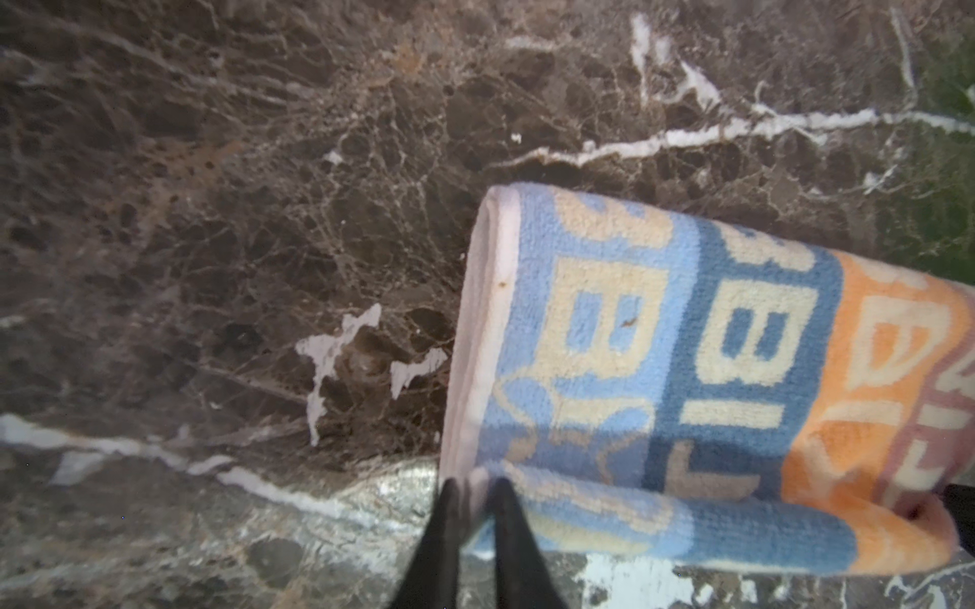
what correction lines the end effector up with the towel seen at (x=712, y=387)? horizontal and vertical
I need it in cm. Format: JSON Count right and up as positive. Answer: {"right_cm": 8.2, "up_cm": 1.2}
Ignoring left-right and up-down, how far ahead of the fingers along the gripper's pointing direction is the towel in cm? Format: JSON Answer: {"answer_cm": 3.0}
